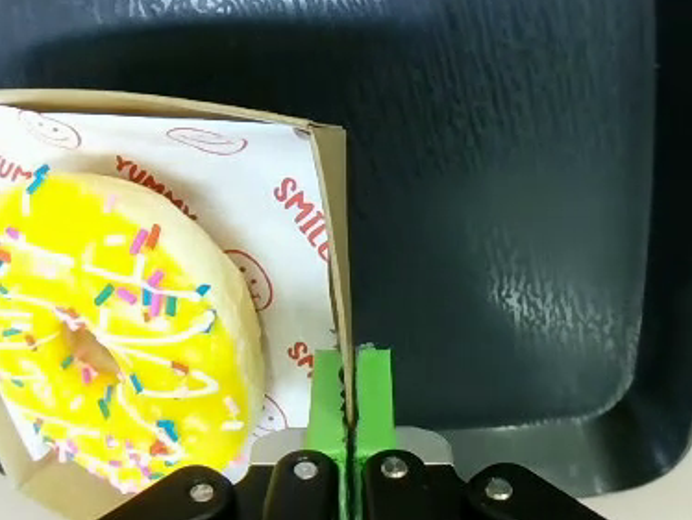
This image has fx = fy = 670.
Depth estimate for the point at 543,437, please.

9.7 in

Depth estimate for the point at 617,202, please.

7.9 in

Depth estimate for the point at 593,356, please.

9.1 in

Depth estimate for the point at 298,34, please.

7.3 in

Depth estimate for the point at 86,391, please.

6.5 in

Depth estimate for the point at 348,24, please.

7.2 in

